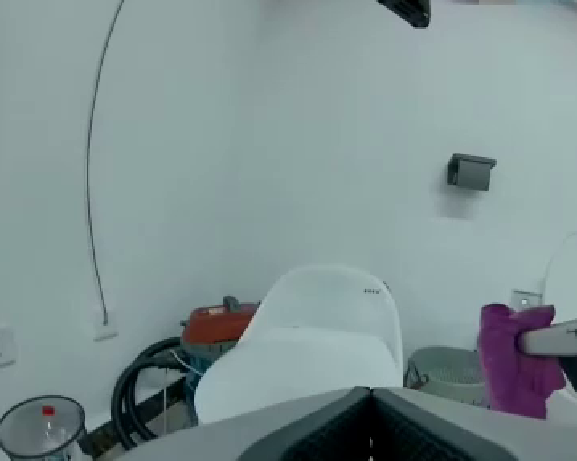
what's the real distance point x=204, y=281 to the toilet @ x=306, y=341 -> About 27 in.
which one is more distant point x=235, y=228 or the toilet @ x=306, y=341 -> Point x=235, y=228.
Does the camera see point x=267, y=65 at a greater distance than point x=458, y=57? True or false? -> True.
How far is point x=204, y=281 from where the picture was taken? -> About 44 in.
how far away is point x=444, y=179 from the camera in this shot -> About 34 in.
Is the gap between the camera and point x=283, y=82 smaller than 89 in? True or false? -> True.
